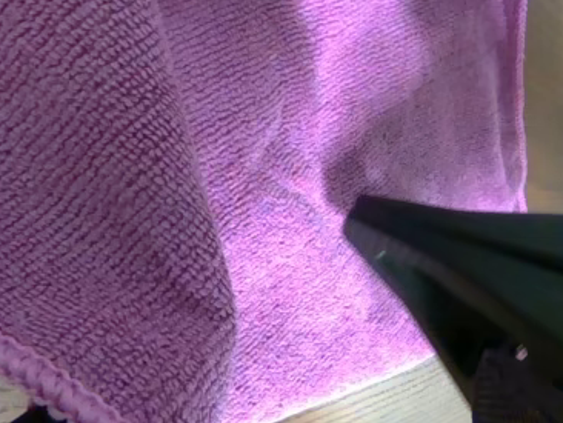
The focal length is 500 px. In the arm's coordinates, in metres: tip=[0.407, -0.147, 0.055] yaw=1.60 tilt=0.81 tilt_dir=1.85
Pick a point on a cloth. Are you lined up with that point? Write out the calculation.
Cloth: at (123, 94)
Spot straight below the gripper: (236, 331)
Offset right in the image ≈ -0.011 m
Offset up in the image ≈ 0.050 m
Image right, in the arm's axes = (cos(yaw), sin(yaw)) = (cos(1.60), sin(1.60)) = (-0.029, 1.000)
Image up, in the arm's axes = (-sin(yaw), cos(yaw)) = (-1.000, -0.029)
Move = offset right * image right + offset up * image up = -0.011 * (-0.029, 1.000) + 0.050 * (-1.000, -0.029) = (-0.050, -0.012) m
New position = tip + move = (0.407, -0.147) + (-0.050, -0.012) = (0.357, -0.159) m
Distance to move = sqrt((-0.050)^2 + (-0.012)^2) = 0.051 m
Lined up (within 0.02 m)? 0.051 >= 0.02, so no
